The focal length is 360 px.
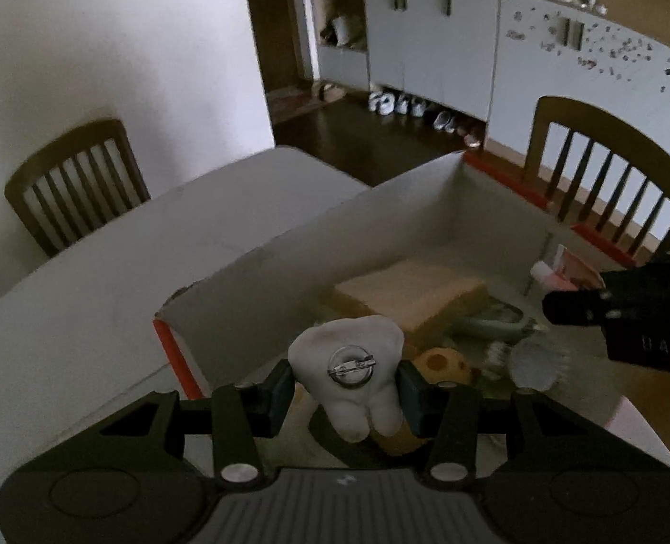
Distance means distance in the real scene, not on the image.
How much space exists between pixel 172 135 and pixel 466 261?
3.567 feet

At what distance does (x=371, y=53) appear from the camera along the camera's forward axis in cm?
215.2

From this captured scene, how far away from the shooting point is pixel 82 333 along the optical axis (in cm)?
32.9

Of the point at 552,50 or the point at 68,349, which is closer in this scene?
the point at 68,349

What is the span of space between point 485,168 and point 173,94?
1076 mm

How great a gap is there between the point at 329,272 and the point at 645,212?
177.3 centimetres

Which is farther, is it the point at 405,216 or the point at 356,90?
the point at 356,90

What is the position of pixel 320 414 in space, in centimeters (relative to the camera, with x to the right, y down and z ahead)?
(-0.9, 8.0, 19.2)

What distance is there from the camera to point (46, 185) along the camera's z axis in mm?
830

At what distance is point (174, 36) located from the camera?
0.851 m

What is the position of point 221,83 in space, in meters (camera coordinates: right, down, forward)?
(-0.388, -0.644, 1.056)

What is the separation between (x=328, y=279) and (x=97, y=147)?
102.4 cm

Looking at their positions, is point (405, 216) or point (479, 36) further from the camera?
point (479, 36)

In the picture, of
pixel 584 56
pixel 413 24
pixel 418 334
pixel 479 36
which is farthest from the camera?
pixel 413 24

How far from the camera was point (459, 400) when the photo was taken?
0.314ft

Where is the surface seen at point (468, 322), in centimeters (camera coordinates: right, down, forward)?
(10.4, 3.9, 26.3)

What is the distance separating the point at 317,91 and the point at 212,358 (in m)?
2.787

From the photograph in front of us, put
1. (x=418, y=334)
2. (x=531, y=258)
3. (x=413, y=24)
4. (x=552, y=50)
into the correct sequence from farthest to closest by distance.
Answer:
(x=413, y=24), (x=552, y=50), (x=531, y=258), (x=418, y=334)

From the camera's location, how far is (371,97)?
232.4 cm

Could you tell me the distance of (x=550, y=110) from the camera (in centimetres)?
64.6

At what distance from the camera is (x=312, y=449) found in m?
0.184

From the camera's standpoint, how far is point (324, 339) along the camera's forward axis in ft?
0.512

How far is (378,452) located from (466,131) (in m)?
2.171
